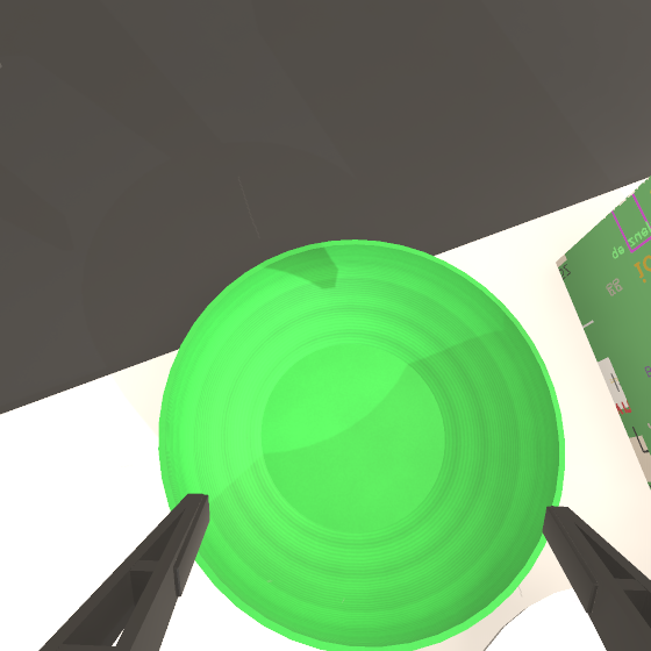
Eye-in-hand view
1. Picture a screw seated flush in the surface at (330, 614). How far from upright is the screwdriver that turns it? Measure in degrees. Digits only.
55
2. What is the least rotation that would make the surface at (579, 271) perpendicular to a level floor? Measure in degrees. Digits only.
0
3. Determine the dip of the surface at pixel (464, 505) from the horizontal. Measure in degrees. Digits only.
34
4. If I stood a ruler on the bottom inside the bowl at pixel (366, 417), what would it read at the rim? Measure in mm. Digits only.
31
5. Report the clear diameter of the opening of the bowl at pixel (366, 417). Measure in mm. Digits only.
123
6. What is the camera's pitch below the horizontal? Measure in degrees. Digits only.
69
